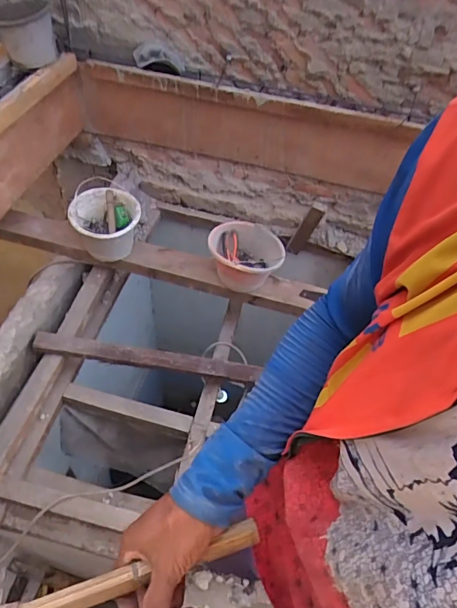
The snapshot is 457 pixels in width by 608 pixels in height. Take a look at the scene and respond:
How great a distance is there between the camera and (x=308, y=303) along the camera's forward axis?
156.0cm

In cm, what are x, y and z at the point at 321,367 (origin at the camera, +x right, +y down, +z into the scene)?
(9.4, 6.4, 44.4)

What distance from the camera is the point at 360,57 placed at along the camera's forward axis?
1.571 meters

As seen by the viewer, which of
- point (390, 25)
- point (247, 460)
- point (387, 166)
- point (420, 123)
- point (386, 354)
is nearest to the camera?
point (386, 354)

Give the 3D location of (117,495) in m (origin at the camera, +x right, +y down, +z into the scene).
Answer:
(-0.339, 0.585, 1.349)

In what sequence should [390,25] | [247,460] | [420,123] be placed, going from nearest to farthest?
1. [247,460]
2. [390,25]
3. [420,123]

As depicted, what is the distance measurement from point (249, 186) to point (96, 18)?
0.856 meters

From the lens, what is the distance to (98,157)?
1.950 metres

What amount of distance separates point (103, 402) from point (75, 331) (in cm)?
28.3

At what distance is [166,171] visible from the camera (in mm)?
2012

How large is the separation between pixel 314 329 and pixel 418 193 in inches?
8.69

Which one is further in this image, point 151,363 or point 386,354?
point 151,363

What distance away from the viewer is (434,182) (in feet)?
0.807

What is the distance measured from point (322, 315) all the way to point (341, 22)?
4.767 ft

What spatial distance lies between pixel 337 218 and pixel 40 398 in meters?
1.415

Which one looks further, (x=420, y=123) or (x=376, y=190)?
(x=376, y=190)

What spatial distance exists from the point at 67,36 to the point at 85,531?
5.808ft

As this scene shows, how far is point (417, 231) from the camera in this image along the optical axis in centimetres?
25.8

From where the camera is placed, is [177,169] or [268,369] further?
[177,169]

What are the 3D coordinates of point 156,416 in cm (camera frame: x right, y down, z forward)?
(-24.1, 37.5, 147.0)

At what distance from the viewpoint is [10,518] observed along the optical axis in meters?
1.296

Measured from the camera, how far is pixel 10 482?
51.03 inches

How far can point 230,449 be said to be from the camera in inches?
16.75
